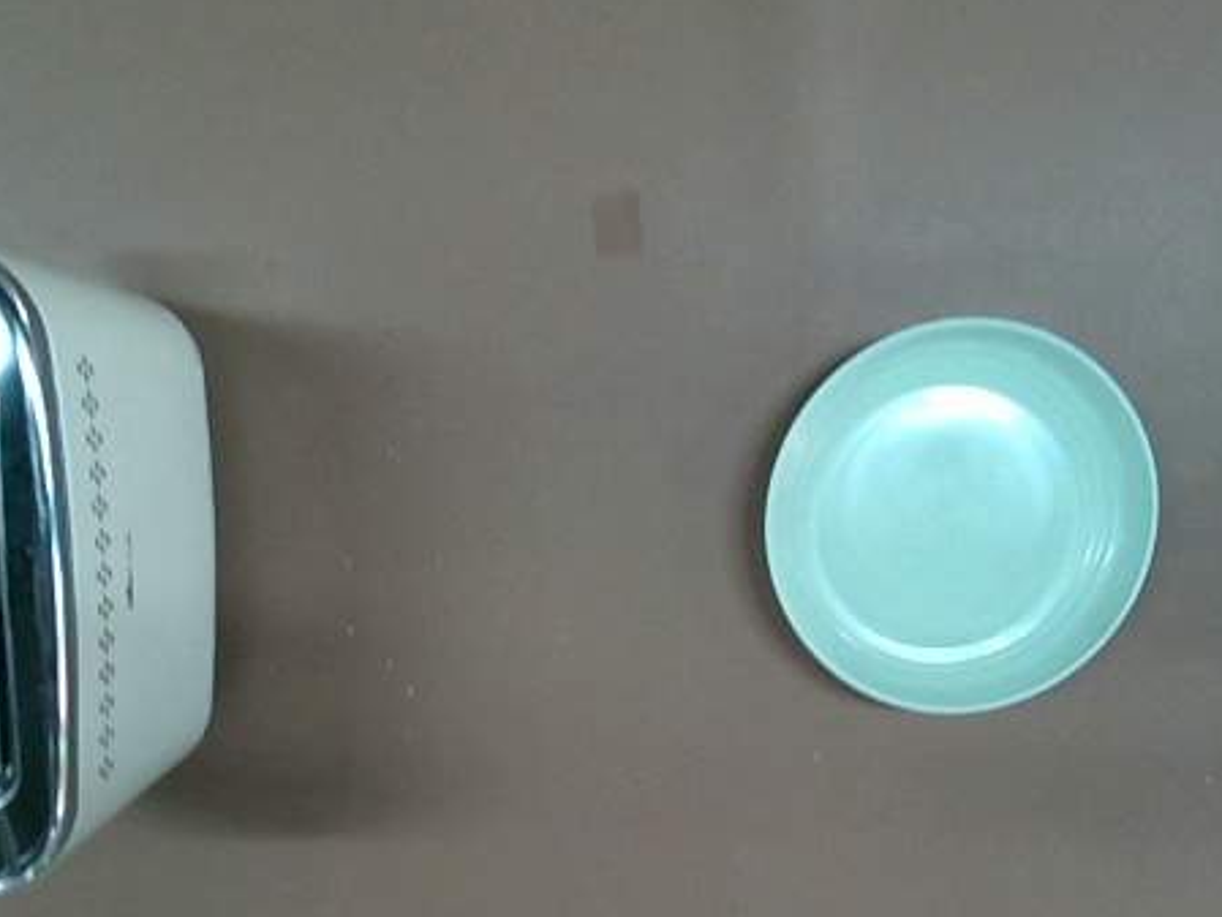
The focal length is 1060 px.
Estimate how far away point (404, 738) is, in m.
0.57
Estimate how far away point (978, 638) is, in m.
0.55
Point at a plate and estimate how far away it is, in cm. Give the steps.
Pixel: (962, 510)
Edges: (766, 515), (1158, 515)
Apparent size = 1158 - 766 = 392 px
True size ~ 19.9 cm
Depth = focal length * true size / apparent size = 1060 * 19.9 / 392 = 53.8 cm
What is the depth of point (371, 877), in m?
0.59
